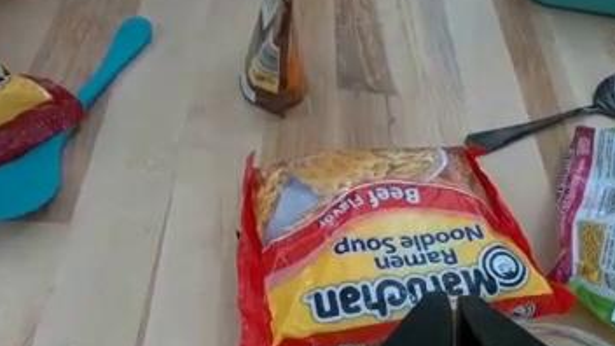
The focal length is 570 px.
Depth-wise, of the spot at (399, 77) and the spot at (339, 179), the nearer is the spot at (339, 179).
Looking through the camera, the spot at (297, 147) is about 33.9 cm away.
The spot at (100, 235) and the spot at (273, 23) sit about 14.5 cm from each other.
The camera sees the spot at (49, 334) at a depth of 25.6 cm.
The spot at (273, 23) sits 33.1 cm from the camera.
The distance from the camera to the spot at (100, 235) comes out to 29.0 cm.
